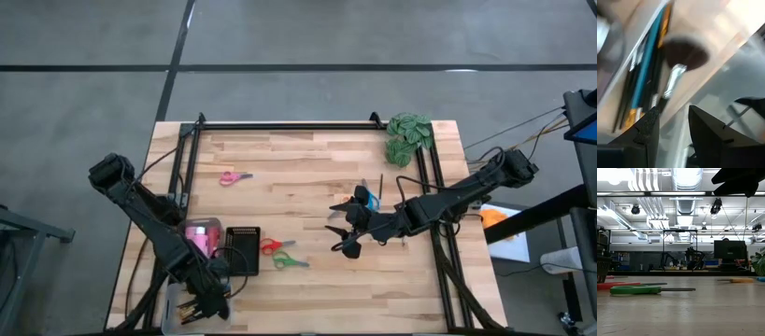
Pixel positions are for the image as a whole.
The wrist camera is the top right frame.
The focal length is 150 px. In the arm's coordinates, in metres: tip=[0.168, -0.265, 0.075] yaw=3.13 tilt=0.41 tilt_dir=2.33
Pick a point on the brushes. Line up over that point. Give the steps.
Brushes: at (645, 74)
Spot straight below the gripper: (650, 63)
Offset right in the picture ≈ -0.006 m
Offset up in the picture ≈ -0.012 m
Picture right, in the arm's axes = (cos(yaw), sin(yaw)) = (cos(3.13), sin(3.13)) = (-1.000, 0.012)
Picture up, in the arm's axes = (-sin(yaw), cos(yaw)) = (-0.012, -1.000)
Move = offset right * picture right + offset up * picture up = -0.006 * (-1.000, 0.012) + (-0.012) * (-0.012, -1.000) = (0.006, 0.012) m
Target = tip + move = (0.168, -0.265) + (0.006, 0.012) = (0.174, -0.253) m
Distance to move = sqrt(0.006^2 + 0.012^2) = 0.013 m
Lined up to begin with (within 0.02 m)? 0.013 < 0.02, so yes
